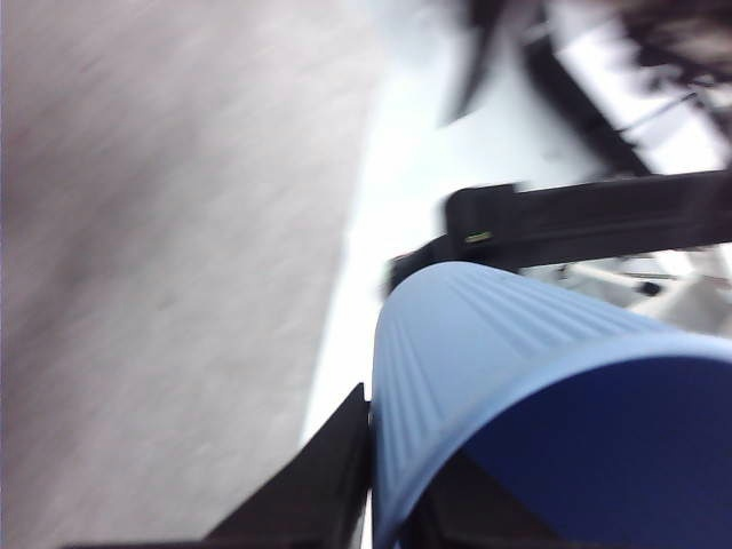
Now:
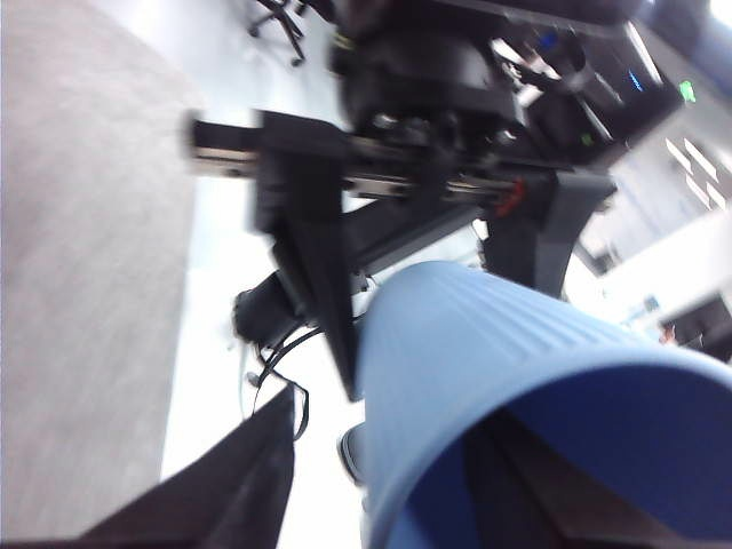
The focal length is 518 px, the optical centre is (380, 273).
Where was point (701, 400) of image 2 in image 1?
on the gripper
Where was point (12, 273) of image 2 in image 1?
[201, 214]
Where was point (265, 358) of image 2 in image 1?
hidden
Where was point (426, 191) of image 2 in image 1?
moved
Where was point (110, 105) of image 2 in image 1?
[296, 61]
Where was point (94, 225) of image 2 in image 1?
[272, 177]
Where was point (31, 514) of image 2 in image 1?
[194, 440]
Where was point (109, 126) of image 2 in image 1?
[293, 81]
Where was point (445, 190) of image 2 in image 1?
moved
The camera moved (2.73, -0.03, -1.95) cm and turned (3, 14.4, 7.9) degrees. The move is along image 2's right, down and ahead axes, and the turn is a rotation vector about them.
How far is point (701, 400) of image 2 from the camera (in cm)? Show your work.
Match in image 1: it moves with the camera, so can't triangulate
Estimated depth ≈ 10.9 cm
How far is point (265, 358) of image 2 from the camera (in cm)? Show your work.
Match in image 1: hidden, so can't triangulate
Estimated depth ≈ 52.6 cm
